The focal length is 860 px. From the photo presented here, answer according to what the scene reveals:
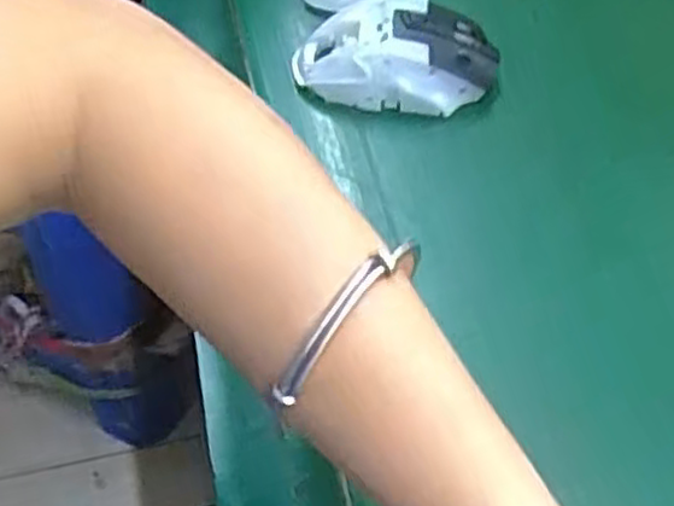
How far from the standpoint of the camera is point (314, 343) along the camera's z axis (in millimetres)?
232

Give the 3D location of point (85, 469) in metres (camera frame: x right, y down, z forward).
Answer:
(-0.333, 0.286, 1.145)

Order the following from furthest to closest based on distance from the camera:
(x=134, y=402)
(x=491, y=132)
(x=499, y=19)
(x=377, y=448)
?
(x=134, y=402) > (x=499, y=19) > (x=491, y=132) > (x=377, y=448)

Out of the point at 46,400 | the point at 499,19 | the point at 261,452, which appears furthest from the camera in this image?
the point at 46,400

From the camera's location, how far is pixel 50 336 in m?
1.078

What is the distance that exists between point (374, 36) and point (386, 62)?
16mm

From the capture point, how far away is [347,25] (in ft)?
1.631

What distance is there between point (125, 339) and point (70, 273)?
0.339 ft

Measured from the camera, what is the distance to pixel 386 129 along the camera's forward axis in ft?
1.612

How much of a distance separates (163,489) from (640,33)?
2.756ft

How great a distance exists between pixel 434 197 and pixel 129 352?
2.279 feet

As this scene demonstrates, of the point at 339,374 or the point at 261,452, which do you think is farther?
the point at 261,452

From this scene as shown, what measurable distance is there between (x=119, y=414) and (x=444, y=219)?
2.549ft

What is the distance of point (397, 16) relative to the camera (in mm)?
490

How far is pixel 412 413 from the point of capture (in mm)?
223

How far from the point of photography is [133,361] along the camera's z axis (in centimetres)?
106.6

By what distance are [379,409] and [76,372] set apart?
93.4cm

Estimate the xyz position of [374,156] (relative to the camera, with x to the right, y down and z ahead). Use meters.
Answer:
(0.021, -0.054, 0.483)

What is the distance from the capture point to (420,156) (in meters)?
0.475

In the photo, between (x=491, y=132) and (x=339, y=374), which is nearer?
(x=339, y=374)

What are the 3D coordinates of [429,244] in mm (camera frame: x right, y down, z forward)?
(48, -4, 446)

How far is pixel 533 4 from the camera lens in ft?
1.828

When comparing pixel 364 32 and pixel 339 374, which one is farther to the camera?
pixel 364 32
